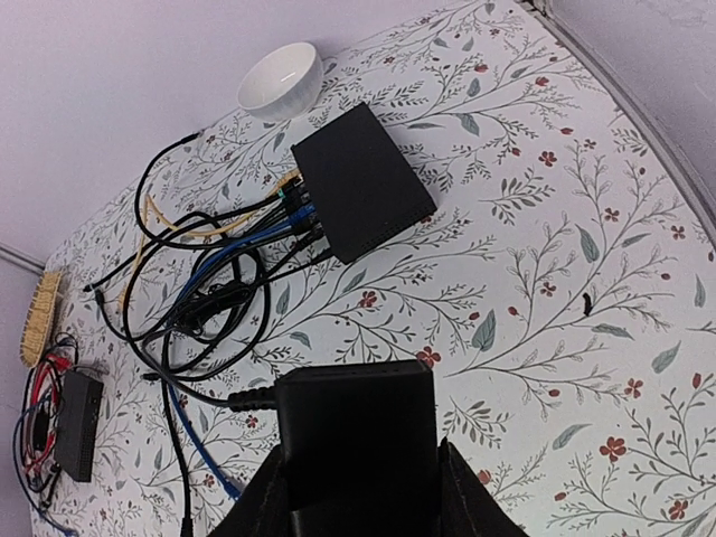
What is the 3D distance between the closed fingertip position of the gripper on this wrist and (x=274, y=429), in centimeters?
26.2

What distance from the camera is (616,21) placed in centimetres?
29.8

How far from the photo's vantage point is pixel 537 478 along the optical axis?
0.22m

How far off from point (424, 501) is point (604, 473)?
224 mm

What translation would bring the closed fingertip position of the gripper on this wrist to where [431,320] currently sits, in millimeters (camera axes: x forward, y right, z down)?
(210, 56, -8)

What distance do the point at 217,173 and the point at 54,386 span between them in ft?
1.52

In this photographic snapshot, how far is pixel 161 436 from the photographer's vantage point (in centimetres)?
37.6

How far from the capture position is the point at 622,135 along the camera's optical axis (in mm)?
284

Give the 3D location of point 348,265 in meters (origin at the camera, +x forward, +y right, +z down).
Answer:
(0.356, -0.011, -0.001)

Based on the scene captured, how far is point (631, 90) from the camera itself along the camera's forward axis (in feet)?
1.03

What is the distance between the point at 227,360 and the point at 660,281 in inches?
16.03

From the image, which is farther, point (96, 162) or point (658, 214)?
point (96, 162)

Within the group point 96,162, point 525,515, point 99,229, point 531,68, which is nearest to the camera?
point 525,515

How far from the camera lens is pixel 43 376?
54.8 centimetres

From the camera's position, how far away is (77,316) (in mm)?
556

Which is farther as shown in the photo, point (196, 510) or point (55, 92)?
point (55, 92)

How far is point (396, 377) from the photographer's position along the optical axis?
7.6cm

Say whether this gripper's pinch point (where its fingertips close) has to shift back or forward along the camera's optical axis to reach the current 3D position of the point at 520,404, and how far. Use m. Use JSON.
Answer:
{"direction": "forward", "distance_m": 0.157}

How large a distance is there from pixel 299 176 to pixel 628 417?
1.252 ft

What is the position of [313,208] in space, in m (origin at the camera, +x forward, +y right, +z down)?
(0.379, -0.046, -0.058)

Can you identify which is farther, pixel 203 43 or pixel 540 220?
pixel 203 43

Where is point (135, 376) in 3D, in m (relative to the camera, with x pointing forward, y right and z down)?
(0.430, -0.295, 0.145)

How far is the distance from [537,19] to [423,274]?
0.38m

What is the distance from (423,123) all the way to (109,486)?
614mm

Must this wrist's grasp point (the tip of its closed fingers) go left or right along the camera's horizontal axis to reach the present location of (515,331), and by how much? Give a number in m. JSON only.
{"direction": "right", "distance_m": 0.117}

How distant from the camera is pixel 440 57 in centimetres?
41.4

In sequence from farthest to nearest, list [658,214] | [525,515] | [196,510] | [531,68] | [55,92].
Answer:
[55,92] > [531,68] > [196,510] > [658,214] > [525,515]
